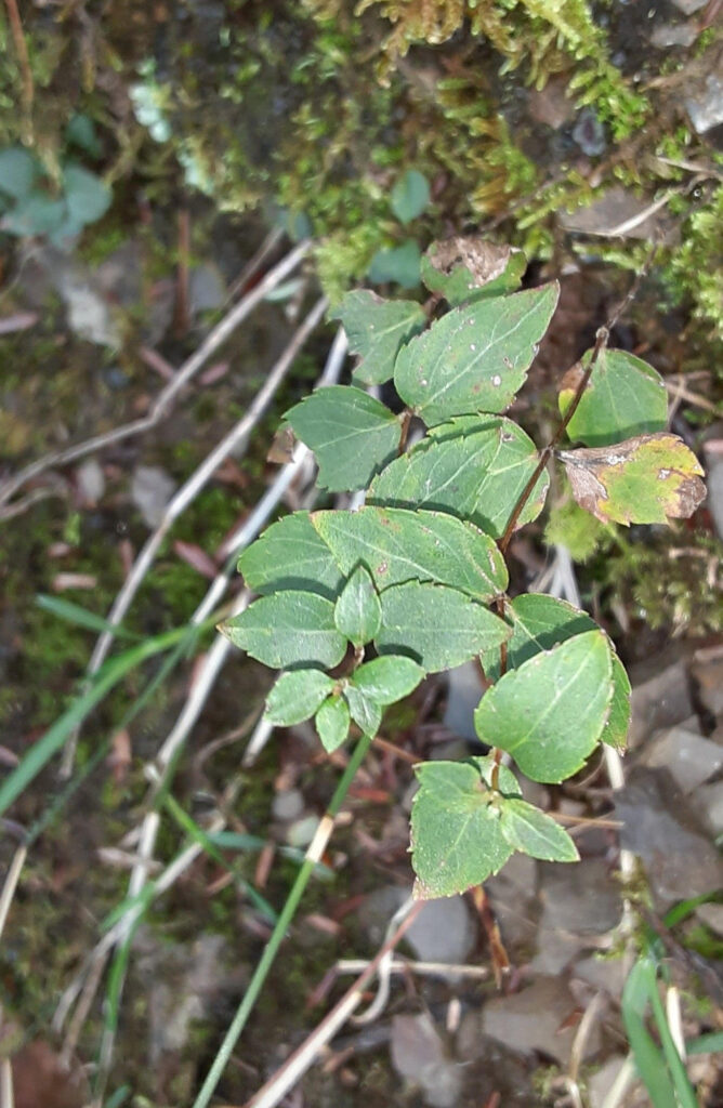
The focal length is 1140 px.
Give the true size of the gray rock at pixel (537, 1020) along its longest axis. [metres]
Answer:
0.027 meters.
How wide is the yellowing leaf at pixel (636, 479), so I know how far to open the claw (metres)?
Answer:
0.016 meters.
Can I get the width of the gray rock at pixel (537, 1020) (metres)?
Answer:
0.017 meters.
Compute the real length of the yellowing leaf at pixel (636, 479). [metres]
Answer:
0.025 meters.
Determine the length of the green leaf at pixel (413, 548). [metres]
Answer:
0.036 meters.
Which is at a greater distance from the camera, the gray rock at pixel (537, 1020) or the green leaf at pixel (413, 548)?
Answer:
The gray rock.
